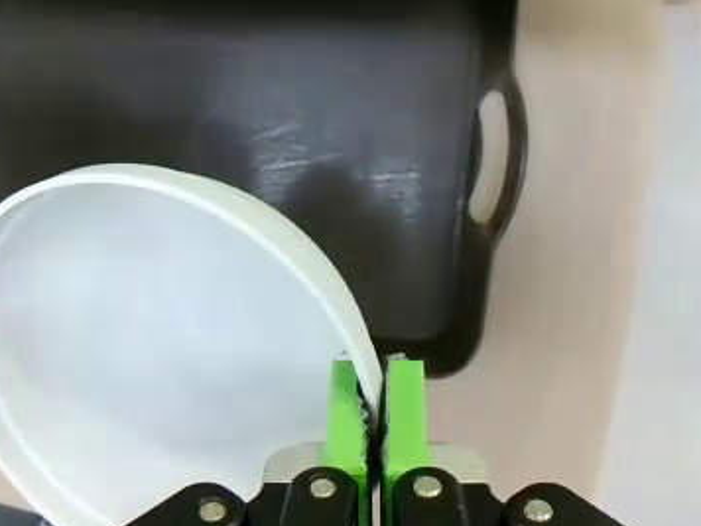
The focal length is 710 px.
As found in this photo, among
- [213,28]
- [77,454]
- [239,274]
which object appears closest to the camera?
[239,274]

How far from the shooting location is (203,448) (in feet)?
0.628

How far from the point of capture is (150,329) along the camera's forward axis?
0.179 meters

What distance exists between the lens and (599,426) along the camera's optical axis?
0.484m

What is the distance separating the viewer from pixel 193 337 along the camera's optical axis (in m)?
0.179

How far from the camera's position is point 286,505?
10.8 centimetres

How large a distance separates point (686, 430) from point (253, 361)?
1500 millimetres

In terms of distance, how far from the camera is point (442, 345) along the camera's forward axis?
1.526ft

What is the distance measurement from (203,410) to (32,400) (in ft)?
0.164

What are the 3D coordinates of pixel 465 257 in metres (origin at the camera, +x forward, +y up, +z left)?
(0.460, 0.003, -0.074)

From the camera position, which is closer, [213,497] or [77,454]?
[213,497]

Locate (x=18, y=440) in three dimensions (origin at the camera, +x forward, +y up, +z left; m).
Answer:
(0.186, -0.052, 0.094)

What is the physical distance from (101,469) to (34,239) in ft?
0.233

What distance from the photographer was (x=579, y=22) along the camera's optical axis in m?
0.446

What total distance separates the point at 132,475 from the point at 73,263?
0.066 meters

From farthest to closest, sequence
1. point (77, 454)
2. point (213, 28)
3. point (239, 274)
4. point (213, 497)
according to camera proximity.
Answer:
point (213, 28) → point (77, 454) → point (239, 274) → point (213, 497)

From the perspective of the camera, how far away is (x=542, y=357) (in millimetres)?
478

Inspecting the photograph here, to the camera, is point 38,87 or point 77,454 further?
point 38,87

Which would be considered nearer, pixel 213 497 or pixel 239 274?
pixel 213 497

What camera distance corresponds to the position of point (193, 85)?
0.454 m

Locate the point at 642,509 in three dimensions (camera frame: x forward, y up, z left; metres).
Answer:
(1.454, -0.558, -0.648)

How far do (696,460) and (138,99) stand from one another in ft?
4.738

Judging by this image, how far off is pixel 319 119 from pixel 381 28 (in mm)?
71
